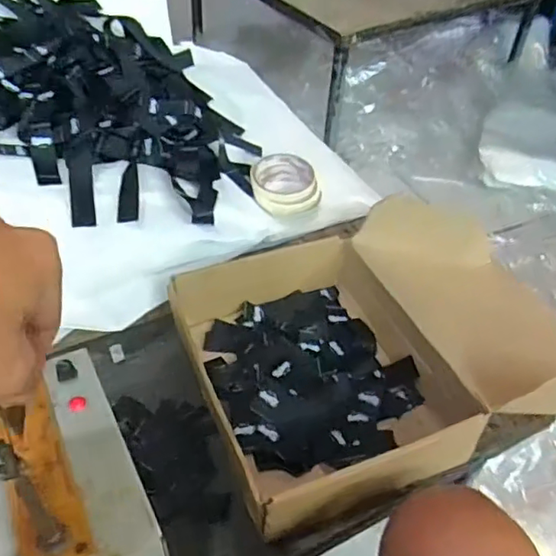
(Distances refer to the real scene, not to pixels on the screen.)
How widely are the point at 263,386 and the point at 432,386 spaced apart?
6.41 inches

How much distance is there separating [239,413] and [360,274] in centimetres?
21.1

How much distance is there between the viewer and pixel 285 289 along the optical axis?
68.2cm

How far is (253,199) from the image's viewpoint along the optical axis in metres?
0.751

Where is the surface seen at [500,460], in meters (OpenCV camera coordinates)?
(0.351, 0.288, 0.917)

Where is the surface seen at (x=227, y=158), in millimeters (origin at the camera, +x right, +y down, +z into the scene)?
(-68, -160, 780)

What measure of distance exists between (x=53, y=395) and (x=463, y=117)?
1301mm

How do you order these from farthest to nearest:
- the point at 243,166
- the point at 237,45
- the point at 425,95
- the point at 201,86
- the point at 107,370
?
the point at 237,45 → the point at 425,95 → the point at 201,86 → the point at 243,166 → the point at 107,370

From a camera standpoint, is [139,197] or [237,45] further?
[237,45]

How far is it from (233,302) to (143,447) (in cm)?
19.5

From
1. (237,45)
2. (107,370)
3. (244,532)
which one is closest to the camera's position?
(244,532)

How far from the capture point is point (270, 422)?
0.541 metres

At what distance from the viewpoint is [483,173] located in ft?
4.919

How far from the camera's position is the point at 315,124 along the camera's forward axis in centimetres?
148.5

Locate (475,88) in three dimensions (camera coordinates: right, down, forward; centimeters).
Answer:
(50.4, -48.3, 148.5)

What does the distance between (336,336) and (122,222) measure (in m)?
0.262

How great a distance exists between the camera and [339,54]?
4.288 ft

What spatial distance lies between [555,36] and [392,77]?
67.0 centimetres

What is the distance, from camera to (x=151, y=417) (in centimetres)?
56.1

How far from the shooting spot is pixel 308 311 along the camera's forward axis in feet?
2.138

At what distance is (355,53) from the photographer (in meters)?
1.692

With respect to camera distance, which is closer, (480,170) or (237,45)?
(480,170)

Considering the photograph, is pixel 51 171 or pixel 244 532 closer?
pixel 244 532
